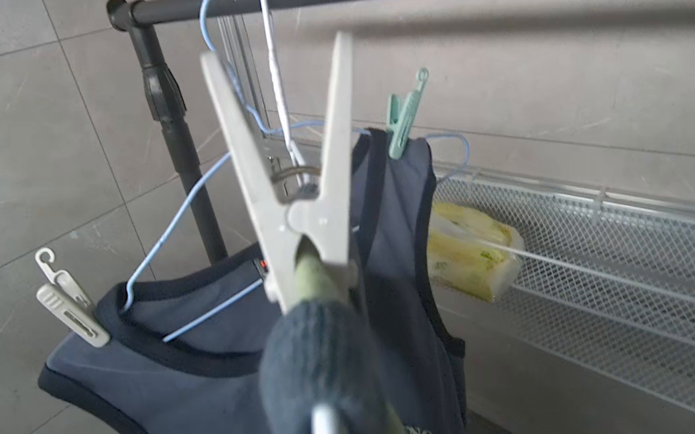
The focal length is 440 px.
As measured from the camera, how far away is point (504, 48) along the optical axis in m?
0.505

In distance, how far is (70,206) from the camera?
26.51 inches

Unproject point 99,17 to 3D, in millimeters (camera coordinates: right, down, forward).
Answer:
(-374, -283, 644)

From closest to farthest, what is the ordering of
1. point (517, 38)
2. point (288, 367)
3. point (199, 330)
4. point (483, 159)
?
point (288, 367), point (199, 330), point (517, 38), point (483, 159)

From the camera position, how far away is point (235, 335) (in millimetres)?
374

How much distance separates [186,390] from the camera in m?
0.369

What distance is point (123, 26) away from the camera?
41.2 cm

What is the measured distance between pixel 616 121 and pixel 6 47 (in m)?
0.759

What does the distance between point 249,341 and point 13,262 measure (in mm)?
468

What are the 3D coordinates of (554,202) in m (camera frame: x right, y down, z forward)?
(0.249, -0.019, 0.536)

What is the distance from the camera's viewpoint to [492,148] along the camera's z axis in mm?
579

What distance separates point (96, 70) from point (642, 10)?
0.710 metres

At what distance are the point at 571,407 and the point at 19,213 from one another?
0.848 metres

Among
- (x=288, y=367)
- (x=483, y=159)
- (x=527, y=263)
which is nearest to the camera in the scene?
(x=288, y=367)

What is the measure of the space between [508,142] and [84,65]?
61.6cm

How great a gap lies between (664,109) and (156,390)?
522 mm

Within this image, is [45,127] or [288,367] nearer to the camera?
[288,367]

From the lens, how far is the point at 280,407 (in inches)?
3.08

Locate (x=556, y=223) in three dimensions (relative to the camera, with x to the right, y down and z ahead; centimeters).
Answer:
(25.5, 0.5, 54.7)

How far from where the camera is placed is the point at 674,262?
47.3 centimetres

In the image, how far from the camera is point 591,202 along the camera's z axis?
1.671ft

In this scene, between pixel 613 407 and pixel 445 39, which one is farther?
pixel 613 407

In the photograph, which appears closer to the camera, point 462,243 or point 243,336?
point 243,336
